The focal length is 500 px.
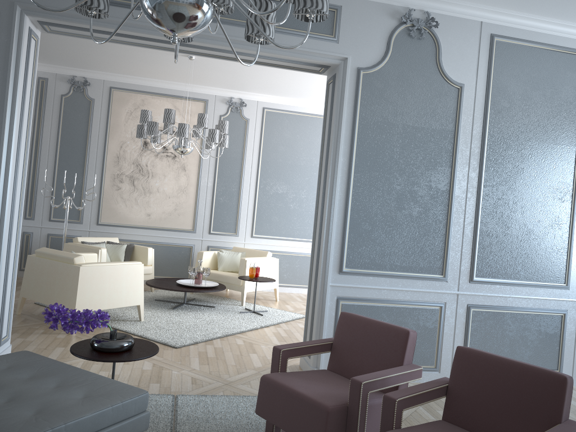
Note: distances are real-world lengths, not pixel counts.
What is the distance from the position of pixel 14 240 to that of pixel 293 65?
222cm

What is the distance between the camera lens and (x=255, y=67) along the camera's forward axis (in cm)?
568

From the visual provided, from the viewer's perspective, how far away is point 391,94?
11.6ft

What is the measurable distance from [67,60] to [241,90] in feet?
7.18

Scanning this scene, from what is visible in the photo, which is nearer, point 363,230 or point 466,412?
point 466,412

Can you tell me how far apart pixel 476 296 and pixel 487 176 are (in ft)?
2.92

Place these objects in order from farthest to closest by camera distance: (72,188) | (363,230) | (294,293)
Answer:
(294,293) → (72,188) → (363,230)

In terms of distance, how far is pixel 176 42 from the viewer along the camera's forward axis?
61.9 inches

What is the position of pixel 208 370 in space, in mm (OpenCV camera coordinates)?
(-544, 1123, 3432)

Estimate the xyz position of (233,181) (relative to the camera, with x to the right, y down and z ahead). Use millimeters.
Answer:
(-763, -360, 6941)

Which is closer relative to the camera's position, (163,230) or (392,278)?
(392,278)

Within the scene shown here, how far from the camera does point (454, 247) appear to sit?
3633 mm

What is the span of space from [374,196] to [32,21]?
2.50 meters

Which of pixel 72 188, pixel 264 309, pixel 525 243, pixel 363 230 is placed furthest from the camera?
pixel 72 188

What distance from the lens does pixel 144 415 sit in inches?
77.2

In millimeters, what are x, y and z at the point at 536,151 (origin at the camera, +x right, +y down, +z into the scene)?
(1875, -425, 3765)

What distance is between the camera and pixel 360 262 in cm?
349

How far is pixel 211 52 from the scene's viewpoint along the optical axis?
3.44 metres

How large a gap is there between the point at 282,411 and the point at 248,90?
5239mm

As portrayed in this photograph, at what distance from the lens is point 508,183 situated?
12.2ft

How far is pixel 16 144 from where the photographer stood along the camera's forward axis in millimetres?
3085

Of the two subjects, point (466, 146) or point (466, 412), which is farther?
point (466, 146)

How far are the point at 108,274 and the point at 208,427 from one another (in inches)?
85.5
